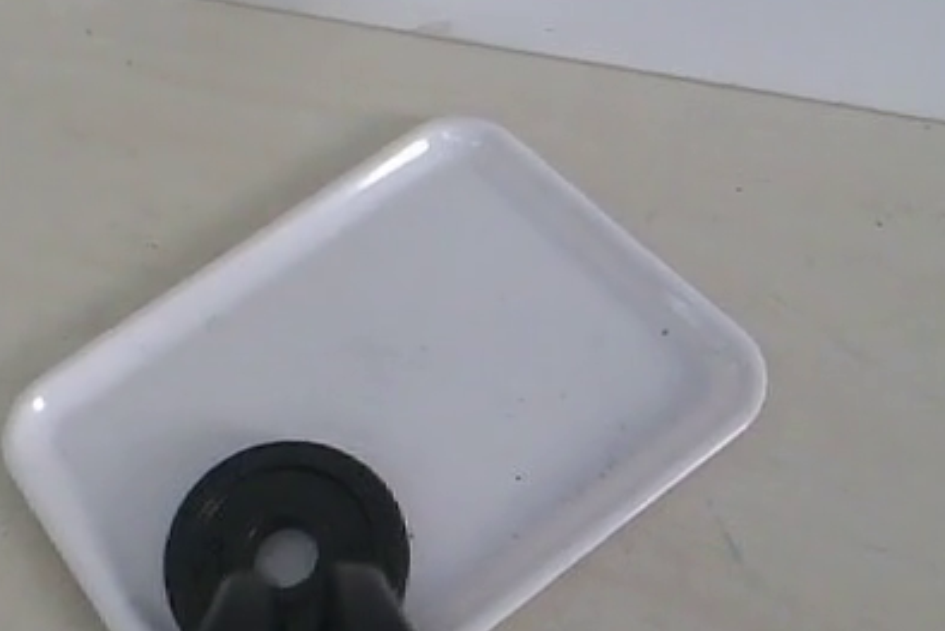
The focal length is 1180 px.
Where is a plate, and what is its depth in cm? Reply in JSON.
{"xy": [257, 495], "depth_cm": 46.6}
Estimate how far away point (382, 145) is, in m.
0.571
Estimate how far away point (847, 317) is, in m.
0.484
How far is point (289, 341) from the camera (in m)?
0.517
